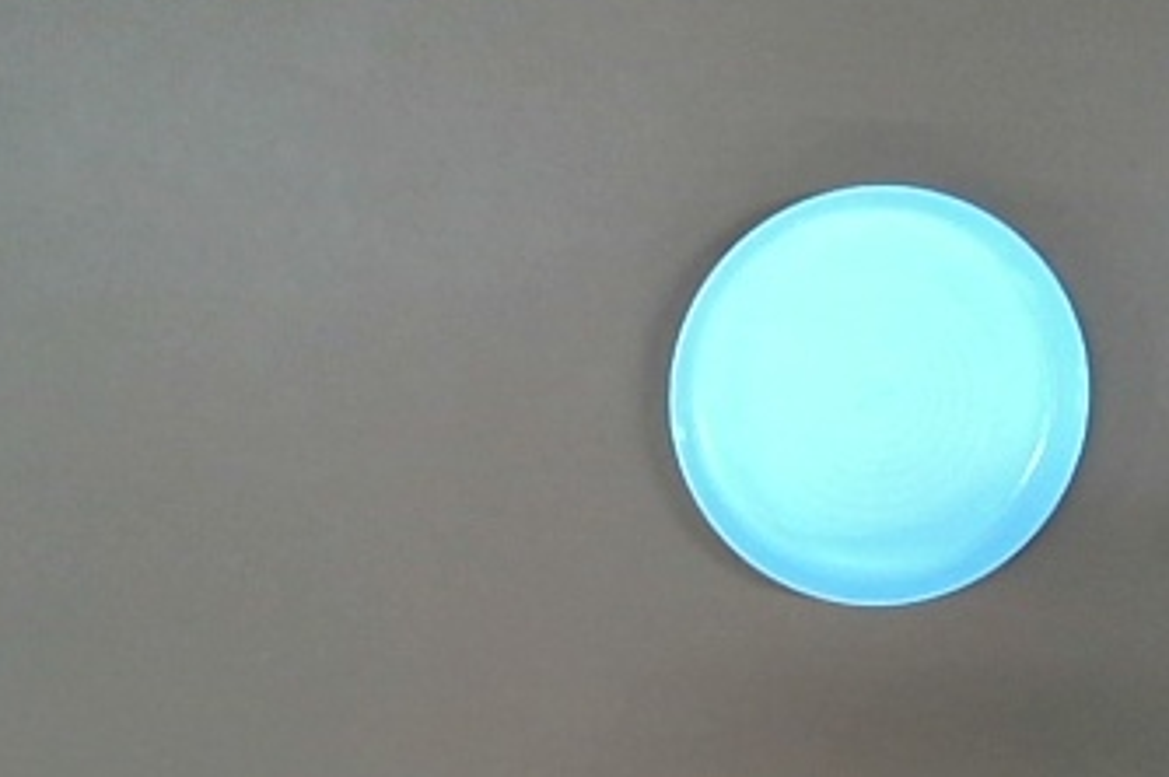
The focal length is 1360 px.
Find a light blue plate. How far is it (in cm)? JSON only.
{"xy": [883, 358], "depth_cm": 61.2}
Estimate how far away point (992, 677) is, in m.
0.637
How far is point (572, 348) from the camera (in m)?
0.614
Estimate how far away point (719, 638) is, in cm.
63.4
